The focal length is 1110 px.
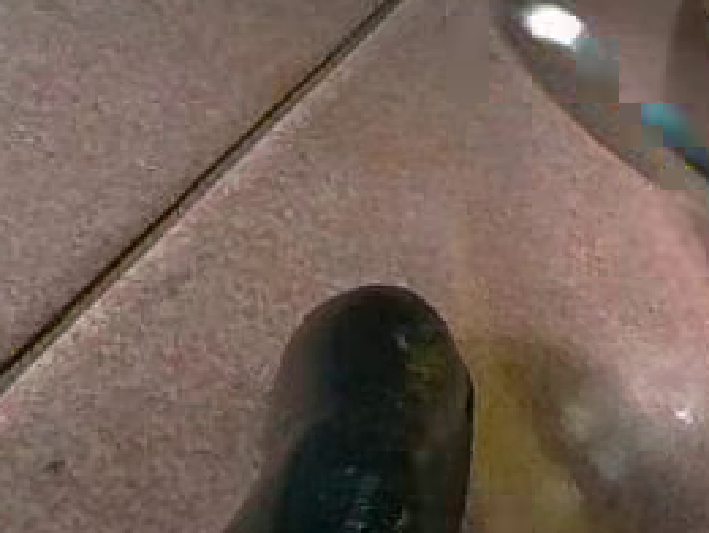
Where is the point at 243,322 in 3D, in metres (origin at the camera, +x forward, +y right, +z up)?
(0.115, -0.011, -0.006)

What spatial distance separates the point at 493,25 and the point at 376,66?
0.035 m

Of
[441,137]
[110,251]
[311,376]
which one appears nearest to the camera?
[311,376]

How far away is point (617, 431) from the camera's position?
0.134m

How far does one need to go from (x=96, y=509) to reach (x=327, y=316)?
2.5 centimetres

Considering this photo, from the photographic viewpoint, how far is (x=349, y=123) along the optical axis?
0.145 meters

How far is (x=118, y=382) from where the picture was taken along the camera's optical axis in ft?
0.338

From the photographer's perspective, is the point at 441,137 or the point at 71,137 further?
the point at 441,137

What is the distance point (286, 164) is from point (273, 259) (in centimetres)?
1.6

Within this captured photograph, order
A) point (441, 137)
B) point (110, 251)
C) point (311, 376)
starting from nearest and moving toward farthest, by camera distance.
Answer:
point (311, 376) < point (110, 251) < point (441, 137)

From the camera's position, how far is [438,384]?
0.091 m

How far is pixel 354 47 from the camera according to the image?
156 millimetres

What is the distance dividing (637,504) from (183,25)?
7.9 centimetres

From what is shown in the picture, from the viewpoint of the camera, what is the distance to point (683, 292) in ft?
0.530

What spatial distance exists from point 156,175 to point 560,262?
0.058 m

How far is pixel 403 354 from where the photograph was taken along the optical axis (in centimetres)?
9.3

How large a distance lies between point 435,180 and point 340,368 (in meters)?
0.061

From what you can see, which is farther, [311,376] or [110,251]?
[110,251]

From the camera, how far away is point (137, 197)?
0.388ft

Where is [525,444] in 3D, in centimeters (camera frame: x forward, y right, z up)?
(12.4, 1.9, -2.0)

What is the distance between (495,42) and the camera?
0.587 ft

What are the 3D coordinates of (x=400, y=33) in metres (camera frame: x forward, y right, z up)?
(0.165, 0.007, 0.034)

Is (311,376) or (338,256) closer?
(311,376)
